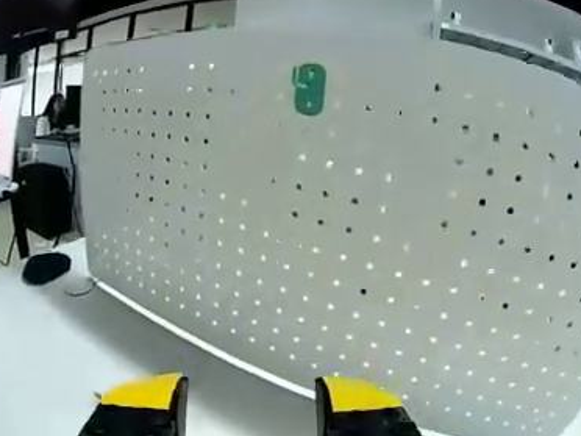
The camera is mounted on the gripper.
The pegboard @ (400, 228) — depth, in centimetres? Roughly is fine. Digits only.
26
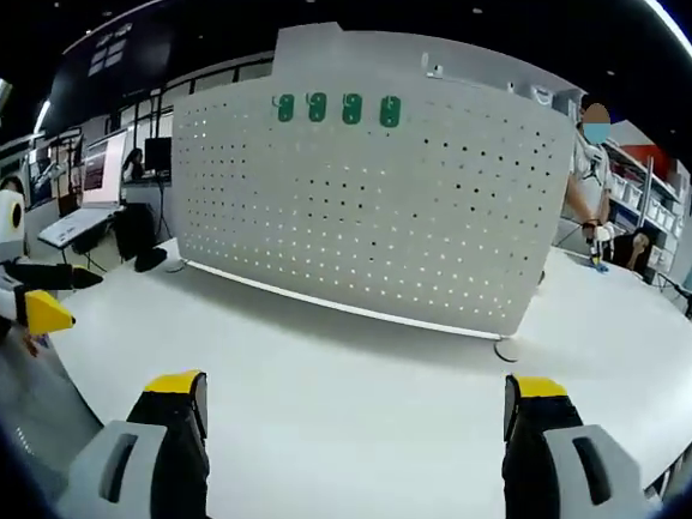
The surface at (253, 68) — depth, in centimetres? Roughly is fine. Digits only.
293
